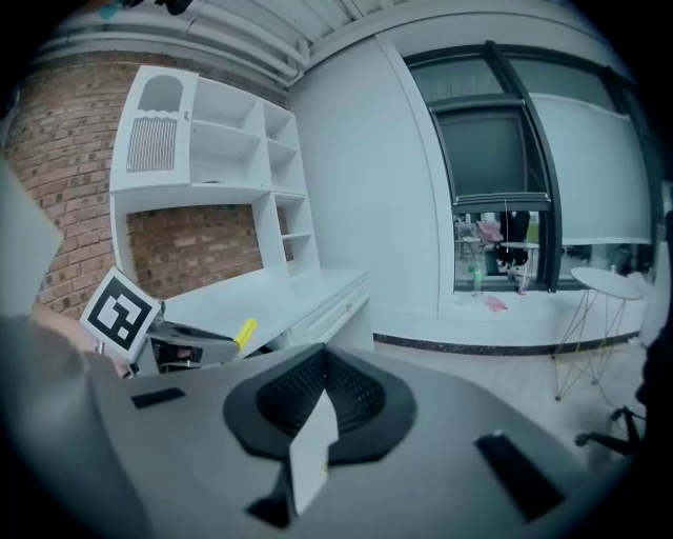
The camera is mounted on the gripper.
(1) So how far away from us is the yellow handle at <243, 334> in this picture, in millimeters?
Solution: approx. 224 mm
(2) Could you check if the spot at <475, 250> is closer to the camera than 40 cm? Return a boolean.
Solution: false
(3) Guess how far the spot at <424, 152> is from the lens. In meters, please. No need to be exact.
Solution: approx. 0.78 m
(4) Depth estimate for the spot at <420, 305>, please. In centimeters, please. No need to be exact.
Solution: approx. 104 cm
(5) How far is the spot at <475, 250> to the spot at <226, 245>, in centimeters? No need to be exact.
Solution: approx. 174 cm
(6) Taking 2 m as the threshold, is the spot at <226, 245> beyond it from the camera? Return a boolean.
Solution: false
